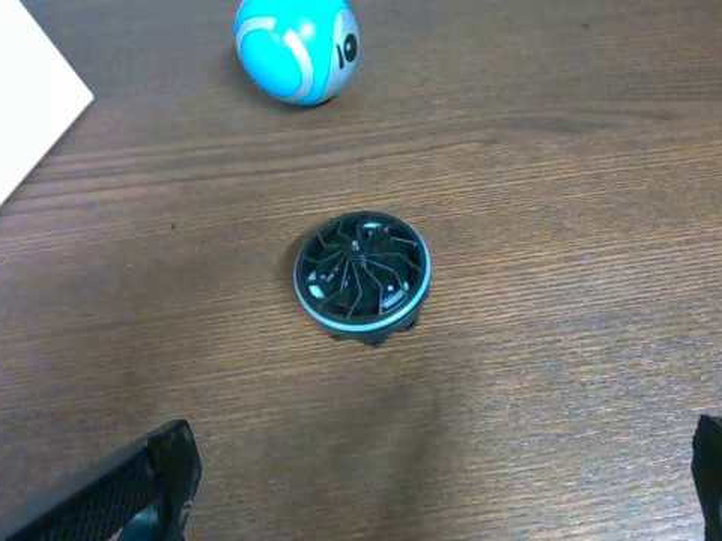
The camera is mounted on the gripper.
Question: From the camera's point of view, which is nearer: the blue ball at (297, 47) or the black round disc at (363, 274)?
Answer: the black round disc

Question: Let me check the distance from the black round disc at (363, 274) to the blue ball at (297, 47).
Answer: 115 millimeters

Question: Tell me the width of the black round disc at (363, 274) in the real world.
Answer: 52 millimeters

